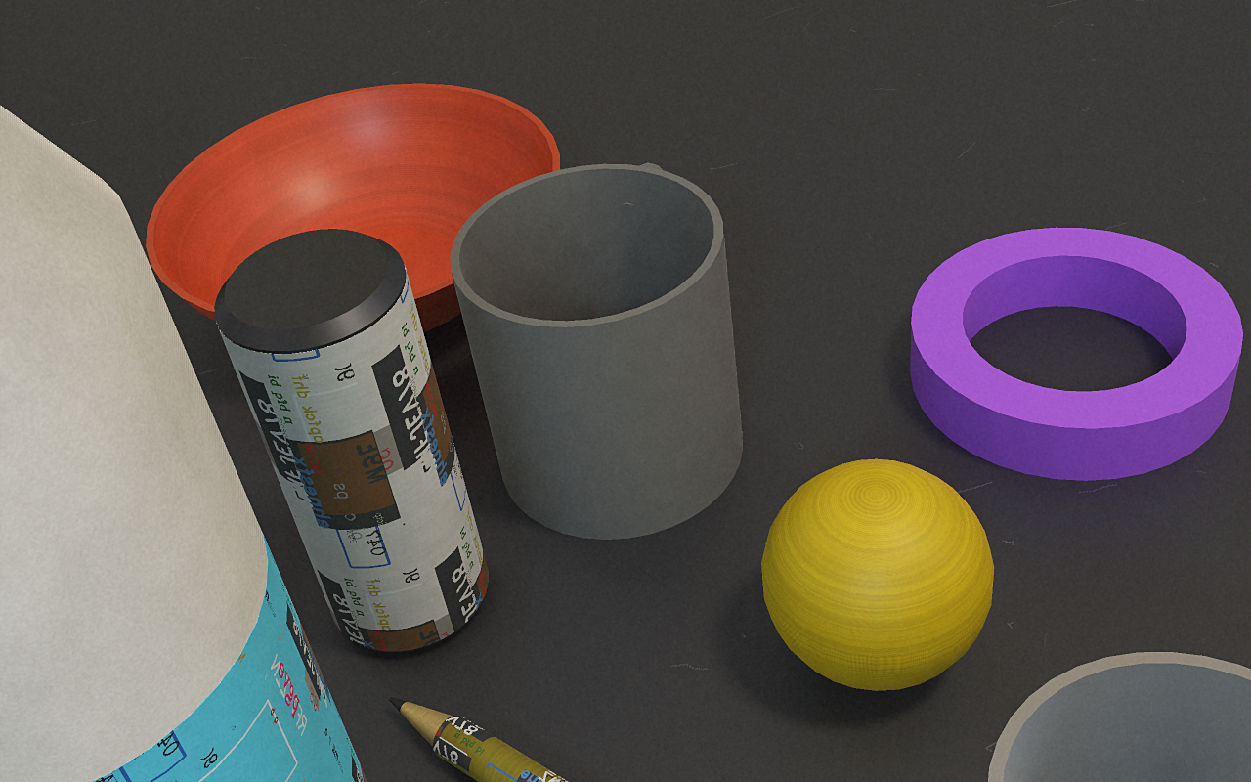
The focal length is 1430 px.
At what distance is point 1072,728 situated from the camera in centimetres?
31.8

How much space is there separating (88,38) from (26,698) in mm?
688

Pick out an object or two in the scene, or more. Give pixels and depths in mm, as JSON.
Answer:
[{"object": "mug", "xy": [609, 384], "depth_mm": 441}]

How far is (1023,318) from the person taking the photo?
547 mm

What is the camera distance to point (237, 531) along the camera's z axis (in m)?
0.264

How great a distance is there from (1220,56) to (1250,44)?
1.8 centimetres

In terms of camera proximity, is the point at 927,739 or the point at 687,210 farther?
the point at 687,210

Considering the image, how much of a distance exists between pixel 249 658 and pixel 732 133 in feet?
1.489

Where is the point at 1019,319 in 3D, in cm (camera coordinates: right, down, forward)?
(15.1, -2.7, 54.7)

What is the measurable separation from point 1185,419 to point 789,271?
0.574 ft

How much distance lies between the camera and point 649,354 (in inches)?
17.22

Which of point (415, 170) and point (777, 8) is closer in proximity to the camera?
point (415, 170)

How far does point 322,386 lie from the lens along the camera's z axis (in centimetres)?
38.1

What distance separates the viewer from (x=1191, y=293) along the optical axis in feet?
1.671

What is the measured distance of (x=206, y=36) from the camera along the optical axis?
0.816 meters

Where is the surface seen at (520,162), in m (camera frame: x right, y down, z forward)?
(-0.045, -0.098, 0.617)

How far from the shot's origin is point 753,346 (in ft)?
1.817

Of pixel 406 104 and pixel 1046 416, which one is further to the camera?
pixel 406 104
